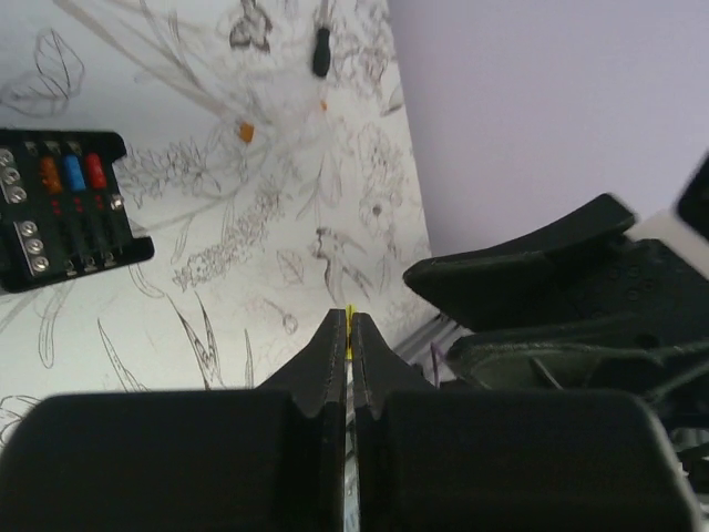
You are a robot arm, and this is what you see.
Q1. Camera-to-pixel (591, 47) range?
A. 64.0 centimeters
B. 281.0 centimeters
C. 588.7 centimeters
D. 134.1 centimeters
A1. A

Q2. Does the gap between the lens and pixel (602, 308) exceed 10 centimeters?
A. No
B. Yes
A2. B

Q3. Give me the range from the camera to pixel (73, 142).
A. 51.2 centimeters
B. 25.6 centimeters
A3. B

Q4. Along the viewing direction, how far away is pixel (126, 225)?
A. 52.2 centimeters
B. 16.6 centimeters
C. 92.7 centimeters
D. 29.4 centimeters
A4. D

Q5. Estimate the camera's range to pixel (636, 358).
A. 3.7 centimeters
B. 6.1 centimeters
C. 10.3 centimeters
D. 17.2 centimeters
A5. D

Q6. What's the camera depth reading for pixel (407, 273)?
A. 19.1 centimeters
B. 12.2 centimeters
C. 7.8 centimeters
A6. A

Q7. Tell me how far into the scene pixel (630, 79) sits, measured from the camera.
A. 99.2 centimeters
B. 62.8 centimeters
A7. B

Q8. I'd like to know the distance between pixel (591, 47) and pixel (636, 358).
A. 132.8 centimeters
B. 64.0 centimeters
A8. B

